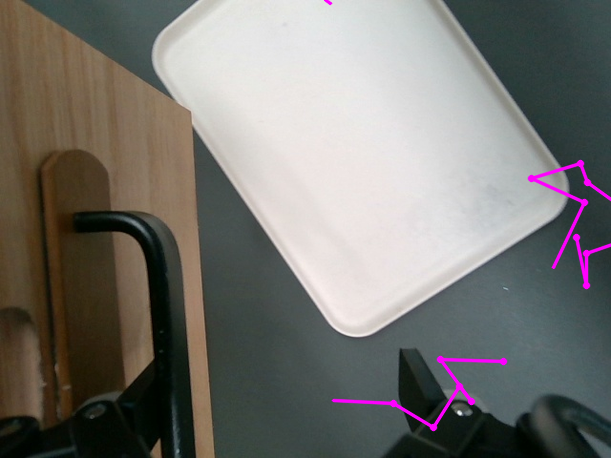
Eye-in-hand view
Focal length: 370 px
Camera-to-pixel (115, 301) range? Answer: approximately 5.8 inches
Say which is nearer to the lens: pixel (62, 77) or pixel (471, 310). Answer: pixel (62, 77)
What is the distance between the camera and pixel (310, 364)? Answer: approximately 15.7 inches
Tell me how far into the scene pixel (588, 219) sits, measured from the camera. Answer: approximately 14.0 inches
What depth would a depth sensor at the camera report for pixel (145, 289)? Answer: approximately 6.8 inches
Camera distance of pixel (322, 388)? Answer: approximately 15.8 inches
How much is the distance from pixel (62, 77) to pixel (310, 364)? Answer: approximately 13.6 inches
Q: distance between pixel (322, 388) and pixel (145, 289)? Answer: approximately 11.2 inches
